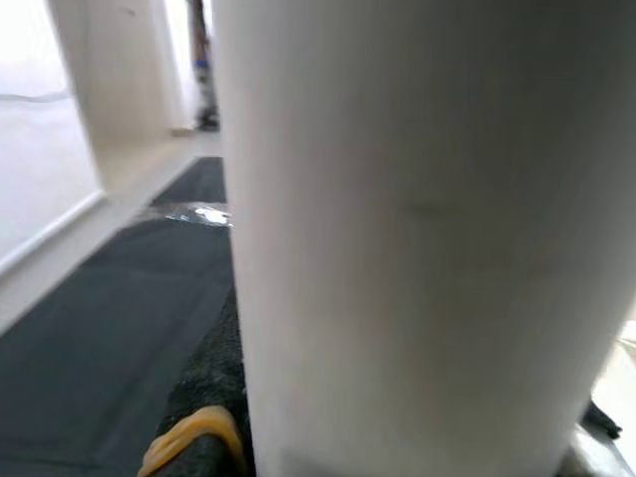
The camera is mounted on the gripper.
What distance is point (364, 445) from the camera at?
About 6.2 centimeters
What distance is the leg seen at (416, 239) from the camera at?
About 4.8 centimeters
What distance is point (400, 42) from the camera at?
About 4.1 centimeters
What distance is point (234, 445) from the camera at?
About 6.2 centimeters
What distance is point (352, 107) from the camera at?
About 4.5 centimeters
